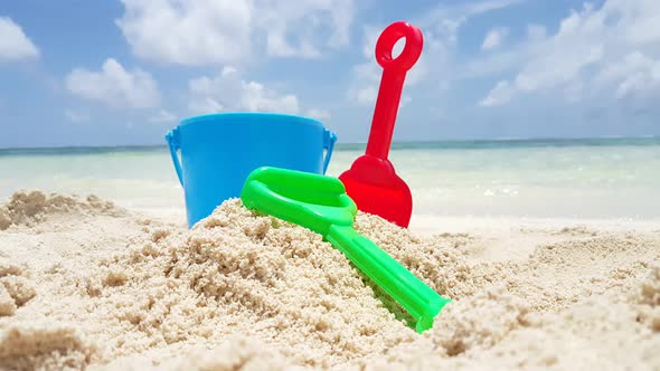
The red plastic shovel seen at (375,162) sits 71.1 cm from the camera.
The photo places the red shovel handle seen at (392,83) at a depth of 70.5 cm.
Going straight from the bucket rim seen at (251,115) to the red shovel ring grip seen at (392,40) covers 16.2 cm.
